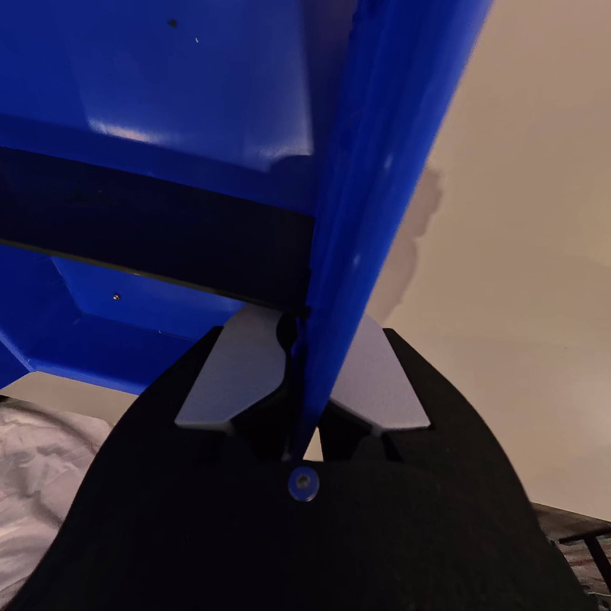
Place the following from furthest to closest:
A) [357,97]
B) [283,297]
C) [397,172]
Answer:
[283,297] > [357,97] > [397,172]

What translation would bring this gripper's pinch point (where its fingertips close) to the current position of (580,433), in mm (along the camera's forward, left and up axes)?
(76, -235, -120)

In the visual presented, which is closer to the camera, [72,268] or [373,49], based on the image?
[373,49]

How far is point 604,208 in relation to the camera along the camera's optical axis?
114mm

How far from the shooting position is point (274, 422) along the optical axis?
0.07 meters

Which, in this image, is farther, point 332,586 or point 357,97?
point 357,97

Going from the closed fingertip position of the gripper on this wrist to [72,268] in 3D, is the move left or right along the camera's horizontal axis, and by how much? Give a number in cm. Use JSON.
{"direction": "left", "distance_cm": 15.5}

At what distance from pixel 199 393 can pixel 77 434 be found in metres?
0.50

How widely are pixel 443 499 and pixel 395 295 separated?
12.5 centimetres

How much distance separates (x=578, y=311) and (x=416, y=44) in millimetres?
187

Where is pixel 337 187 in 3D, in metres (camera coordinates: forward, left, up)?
(0.075, -0.009, 0.035)

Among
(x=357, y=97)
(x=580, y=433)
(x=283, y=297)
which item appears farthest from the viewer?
(x=580, y=433)

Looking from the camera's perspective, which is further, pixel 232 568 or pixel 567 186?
pixel 567 186

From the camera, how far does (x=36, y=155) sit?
12.3 cm

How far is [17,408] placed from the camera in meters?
0.43

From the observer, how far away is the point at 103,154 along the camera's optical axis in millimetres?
121

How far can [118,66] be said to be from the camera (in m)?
0.10

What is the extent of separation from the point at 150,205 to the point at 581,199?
185 mm

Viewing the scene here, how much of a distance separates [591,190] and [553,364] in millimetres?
119

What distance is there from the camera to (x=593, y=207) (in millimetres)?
114

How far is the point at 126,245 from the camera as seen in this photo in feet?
0.27

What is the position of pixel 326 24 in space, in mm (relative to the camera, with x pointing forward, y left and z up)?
(86, -7, 94)

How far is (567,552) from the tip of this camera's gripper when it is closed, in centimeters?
403.3

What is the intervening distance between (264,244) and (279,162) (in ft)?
0.14

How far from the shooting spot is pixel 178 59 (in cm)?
9.7

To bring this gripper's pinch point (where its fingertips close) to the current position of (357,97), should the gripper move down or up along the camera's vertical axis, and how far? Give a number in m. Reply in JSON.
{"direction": "up", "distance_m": 0.038}

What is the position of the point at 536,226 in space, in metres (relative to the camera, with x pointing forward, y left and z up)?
(0.123, -0.111, 0.038)
